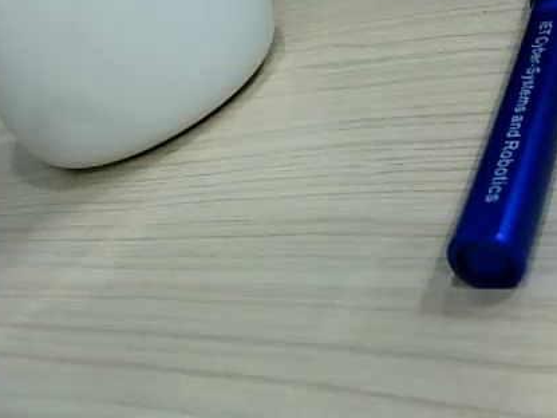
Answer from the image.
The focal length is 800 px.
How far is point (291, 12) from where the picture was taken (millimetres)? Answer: It's roughly 223 millimetres from the lens.
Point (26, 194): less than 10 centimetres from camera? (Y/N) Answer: N.
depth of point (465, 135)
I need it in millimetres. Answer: It's 140 millimetres away.
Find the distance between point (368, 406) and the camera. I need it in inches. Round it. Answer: The depth is 4 inches.
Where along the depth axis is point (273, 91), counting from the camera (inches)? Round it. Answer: That's 7 inches.
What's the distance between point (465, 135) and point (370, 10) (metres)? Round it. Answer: Around 0.07 metres.
